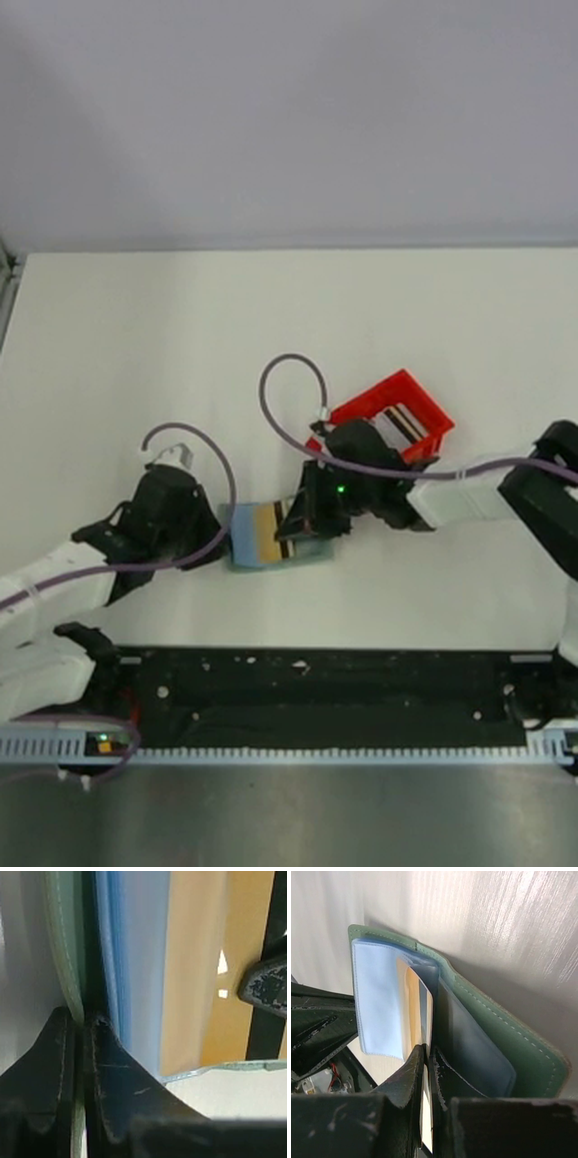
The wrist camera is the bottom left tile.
Looking at the spot at column 266, row 939 and the spot at column 169, row 911, what sits nearer the lens is the spot at column 169, row 911.
Looking at the spot at column 249, row 990 and the spot at column 16, row 1035, what sits nearer the lens is the spot at column 16, row 1035.
Looking at the spot at column 164, row 886 and the spot at column 281, row 950, what sits nearer the lens is the spot at column 164, row 886.
The distance between the camera and the open card holder at column 69, row 893 comes out to 12 centimeters.
The distance between the lens and the spot at column 47, row 876 is 12 centimeters.
